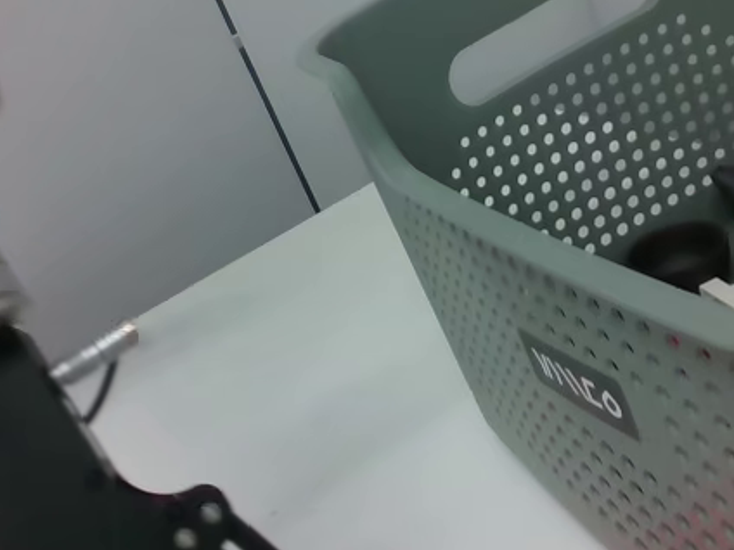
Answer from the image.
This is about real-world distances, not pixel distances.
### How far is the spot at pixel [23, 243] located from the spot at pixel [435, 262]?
Approximately 53.2 centimeters

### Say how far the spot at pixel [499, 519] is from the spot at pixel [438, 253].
Approximately 12.5 centimeters

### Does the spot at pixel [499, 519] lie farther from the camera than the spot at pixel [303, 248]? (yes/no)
No

